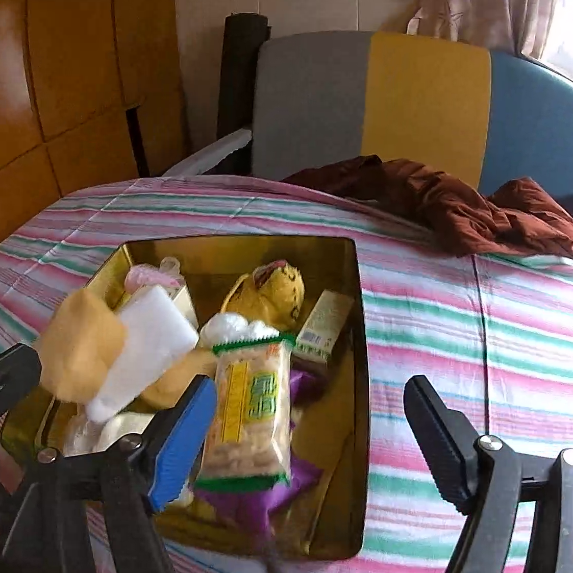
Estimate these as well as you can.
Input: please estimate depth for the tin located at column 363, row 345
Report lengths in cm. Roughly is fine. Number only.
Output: 22
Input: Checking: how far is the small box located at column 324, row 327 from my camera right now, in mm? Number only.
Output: 252
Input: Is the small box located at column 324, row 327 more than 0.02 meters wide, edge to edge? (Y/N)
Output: Y
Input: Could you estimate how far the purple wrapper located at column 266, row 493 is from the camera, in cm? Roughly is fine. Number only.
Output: 14
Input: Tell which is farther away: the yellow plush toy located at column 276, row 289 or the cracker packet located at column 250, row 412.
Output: yellow plush toy
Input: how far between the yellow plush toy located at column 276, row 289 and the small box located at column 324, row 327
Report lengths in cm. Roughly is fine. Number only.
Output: 5
